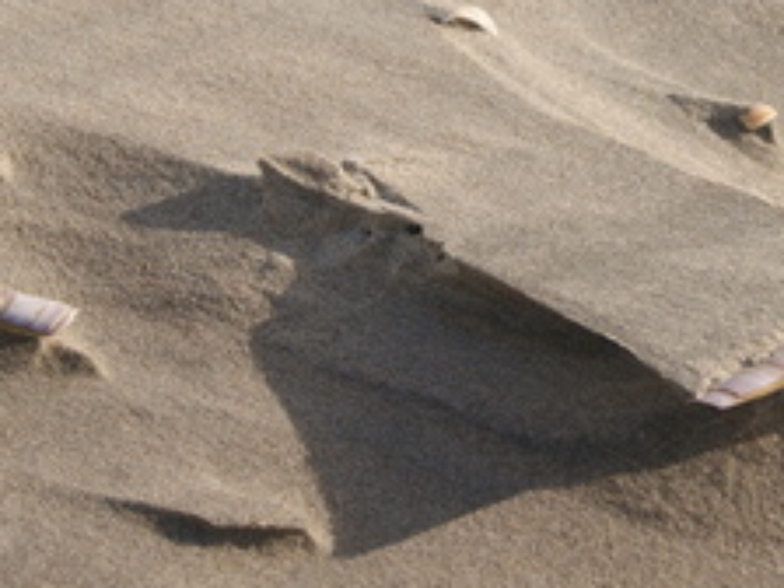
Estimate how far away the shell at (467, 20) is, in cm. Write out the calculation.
Endpoints: (437, 16), (498, 29)
Actual size ≈ 2.4 cm
Size in the image = √((498 - 437)² + (29 - 16)²) = 62 px
Focal length ≈ 2990 px
Distance = focal length × actual size / size in the image = 2990 × 2.4 / 62 = 115.7 cm
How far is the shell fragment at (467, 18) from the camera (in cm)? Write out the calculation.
Endpoints: (437, 16), (498, 29)
Actual size ≈ 2.4 cm
Size in the image = √((498 - 437)² + (29 - 16)²) = 62 px
Distance = focal length × actual size / size in the image = 2990 × 2.4 / 62 = 115.7 cm
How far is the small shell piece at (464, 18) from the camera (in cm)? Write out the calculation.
Endpoints: (437, 16), (498, 29)
Actual size ≈ 2.4 cm
Size in the image = √((498 - 437)² + (29 - 16)²) = 62 px
Distance = focal length × actual size / size in the image = 2990 × 2.4 / 62 = 115.7 cm
